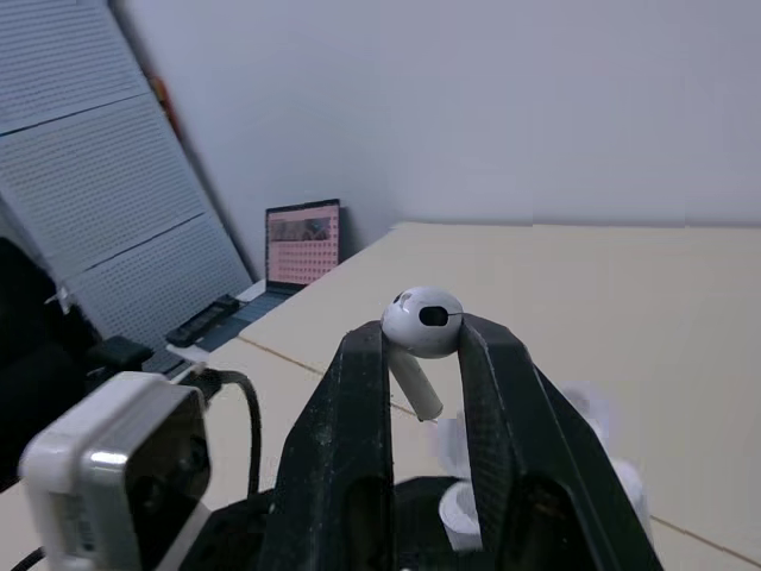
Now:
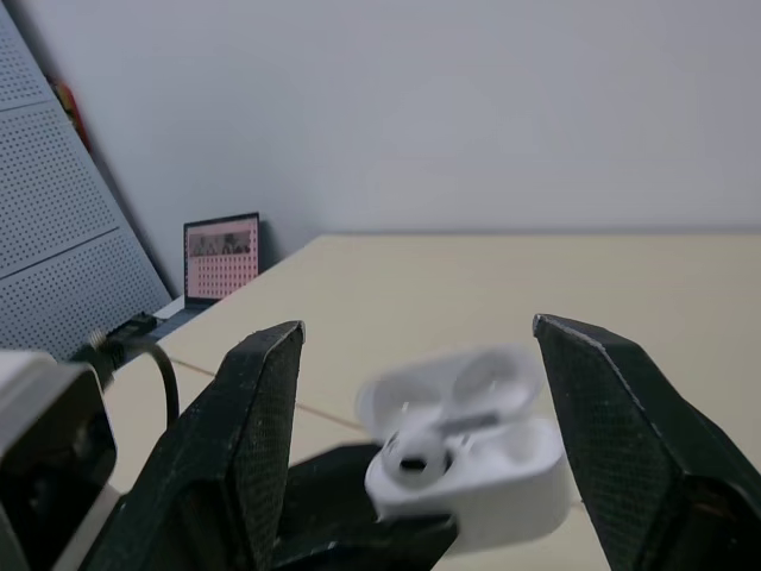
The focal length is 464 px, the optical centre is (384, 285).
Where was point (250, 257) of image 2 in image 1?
[330, 243]
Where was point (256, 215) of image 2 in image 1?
[336, 202]
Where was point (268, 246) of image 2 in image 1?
[348, 232]
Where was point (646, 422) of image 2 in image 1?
on the gripper
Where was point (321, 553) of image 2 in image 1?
moved
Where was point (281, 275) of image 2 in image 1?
[362, 263]
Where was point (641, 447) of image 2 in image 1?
on the gripper
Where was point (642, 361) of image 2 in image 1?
on the gripper
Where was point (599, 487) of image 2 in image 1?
on the gripper
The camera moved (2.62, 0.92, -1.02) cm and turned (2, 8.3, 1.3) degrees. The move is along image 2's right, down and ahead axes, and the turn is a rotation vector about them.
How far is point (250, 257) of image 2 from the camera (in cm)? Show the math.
Match in image 1: (330, 243)
Lens distortion: small
Corrected for the turn = (330, 243) rotated by (-2, -8.3, -1.3) degrees = (260, 260)
Shift in x = 260 − 250 = 10 px
Pixels from centre = 260 − 384 = -124 px
Depth = (focal length × move right − pixels from centre × move ahead) / shift = (464 × 2.62 − (-124) × (-1.02)) / 10 = (1215.68 − 126.48) / 10 = 1089.2 / 10 = 108.9 cm
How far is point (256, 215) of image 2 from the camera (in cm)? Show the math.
Match in image 1: (336, 202)
Lens distortion: small
Corrected for the turn = (336, 202) rotated by (-2, -8.3, -1.3) degrees = (265, 219)
Shift in x = 265 − 256 = 9 px, too small to triangulate
Depth by eye ≈ 106.6 cm
